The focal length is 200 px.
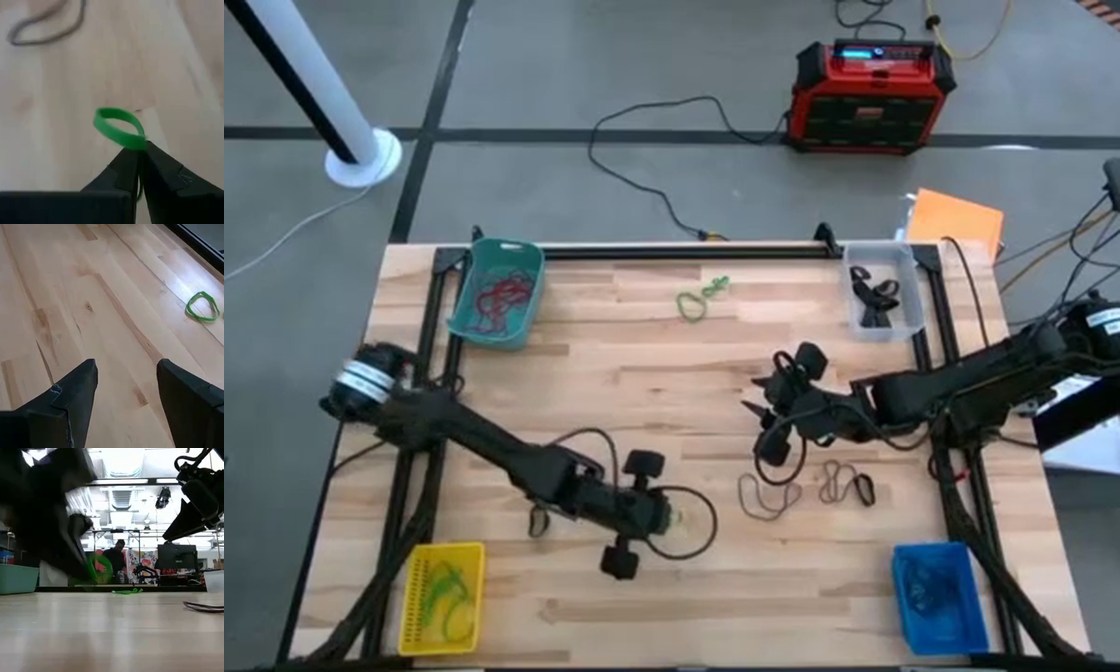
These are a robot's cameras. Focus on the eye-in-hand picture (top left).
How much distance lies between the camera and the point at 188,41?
0.160 m

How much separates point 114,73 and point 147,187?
9.8 cm

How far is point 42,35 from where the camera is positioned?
184 millimetres

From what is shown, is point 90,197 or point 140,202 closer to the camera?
point 90,197

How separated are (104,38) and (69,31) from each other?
33mm

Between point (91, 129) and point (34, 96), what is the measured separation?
2.18 inches

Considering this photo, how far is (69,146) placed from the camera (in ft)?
0.479

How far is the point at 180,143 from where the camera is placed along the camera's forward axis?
0.135 m

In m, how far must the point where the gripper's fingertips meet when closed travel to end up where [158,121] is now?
0.040

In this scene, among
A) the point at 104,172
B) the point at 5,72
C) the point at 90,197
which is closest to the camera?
the point at 90,197

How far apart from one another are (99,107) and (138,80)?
0.119 ft

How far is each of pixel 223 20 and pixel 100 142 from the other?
141 mm

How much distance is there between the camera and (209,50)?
154 mm

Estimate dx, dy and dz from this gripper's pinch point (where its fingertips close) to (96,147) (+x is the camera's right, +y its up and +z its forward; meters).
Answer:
(-0.026, -0.005, 0.034)

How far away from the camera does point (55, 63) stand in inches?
6.76

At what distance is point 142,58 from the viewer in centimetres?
16.1

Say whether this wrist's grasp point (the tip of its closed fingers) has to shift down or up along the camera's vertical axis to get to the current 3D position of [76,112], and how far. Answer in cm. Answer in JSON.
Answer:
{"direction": "up", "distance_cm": 2.0}

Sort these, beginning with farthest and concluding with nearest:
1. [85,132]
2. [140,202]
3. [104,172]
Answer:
[85,132]
[140,202]
[104,172]

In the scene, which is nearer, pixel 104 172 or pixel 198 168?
pixel 104 172

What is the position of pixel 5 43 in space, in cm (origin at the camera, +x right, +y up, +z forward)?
(-9.6, 6.2, 18.7)

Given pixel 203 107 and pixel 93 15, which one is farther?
pixel 93 15

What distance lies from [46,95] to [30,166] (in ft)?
0.181

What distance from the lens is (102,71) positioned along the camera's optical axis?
6.39 inches

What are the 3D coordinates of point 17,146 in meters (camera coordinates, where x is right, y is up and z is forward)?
(-0.070, -0.026, 0.152)

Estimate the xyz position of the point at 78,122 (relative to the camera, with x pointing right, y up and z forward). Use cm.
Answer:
(-2.4, -0.8, 15.1)

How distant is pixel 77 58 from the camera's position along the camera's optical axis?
17.0 cm

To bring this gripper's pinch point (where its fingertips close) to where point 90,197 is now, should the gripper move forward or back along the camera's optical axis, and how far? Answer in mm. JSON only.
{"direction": "back", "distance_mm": 74}
